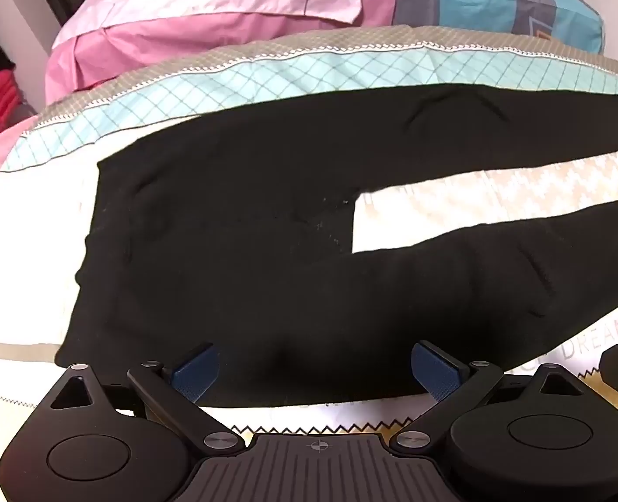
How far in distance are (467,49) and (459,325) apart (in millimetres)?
378

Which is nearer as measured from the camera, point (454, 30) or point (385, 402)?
point (385, 402)

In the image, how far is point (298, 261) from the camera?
0.844ft

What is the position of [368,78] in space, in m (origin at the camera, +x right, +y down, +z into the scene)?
(0.069, -0.206, 0.346)

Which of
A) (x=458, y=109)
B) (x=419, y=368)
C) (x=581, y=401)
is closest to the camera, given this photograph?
(x=581, y=401)

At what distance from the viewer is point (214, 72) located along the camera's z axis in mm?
378

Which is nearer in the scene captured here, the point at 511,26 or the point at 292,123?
the point at 292,123

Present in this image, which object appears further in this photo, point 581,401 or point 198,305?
point 198,305

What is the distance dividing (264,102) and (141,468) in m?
0.36

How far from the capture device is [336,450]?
5.9cm

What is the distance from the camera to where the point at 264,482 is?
0.05 metres

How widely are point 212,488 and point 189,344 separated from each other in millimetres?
209

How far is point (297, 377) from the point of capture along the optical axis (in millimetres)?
216

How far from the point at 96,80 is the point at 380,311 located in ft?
3.33

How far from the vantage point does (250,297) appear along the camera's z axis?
0.25 m

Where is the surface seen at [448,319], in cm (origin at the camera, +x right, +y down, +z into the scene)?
(9.7, 4.7, 20.8)

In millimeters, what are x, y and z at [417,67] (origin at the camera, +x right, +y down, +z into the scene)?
(133, -229, 343)

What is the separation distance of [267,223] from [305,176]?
0.06 metres

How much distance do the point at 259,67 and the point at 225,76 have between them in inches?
1.89

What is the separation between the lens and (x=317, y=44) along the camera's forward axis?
373 mm

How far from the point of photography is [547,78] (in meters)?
0.32

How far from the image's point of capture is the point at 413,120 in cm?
31.0

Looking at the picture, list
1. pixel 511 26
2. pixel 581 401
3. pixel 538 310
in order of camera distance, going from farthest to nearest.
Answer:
1. pixel 511 26
2. pixel 538 310
3. pixel 581 401
